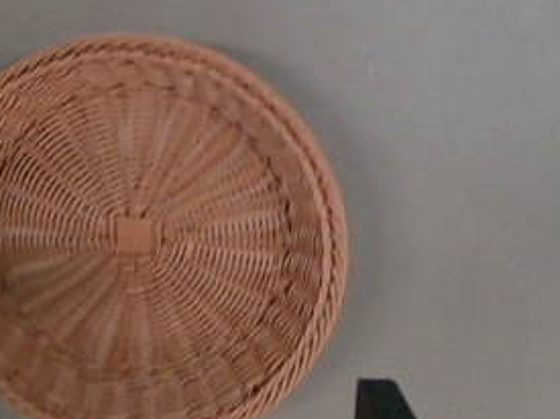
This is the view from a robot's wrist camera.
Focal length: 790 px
Depth reading at the point at (394,417)?

about 135 millimeters

So how far away from us is the point at (237,251) in this picture?

about 575 millimeters

Let me know the depth of the point at (483,336).

about 612 millimeters

Quick one: depth of the point at (483,391)?

about 623 millimeters

From this vantage point, how far off is the point at (64,365)?

about 586 millimeters

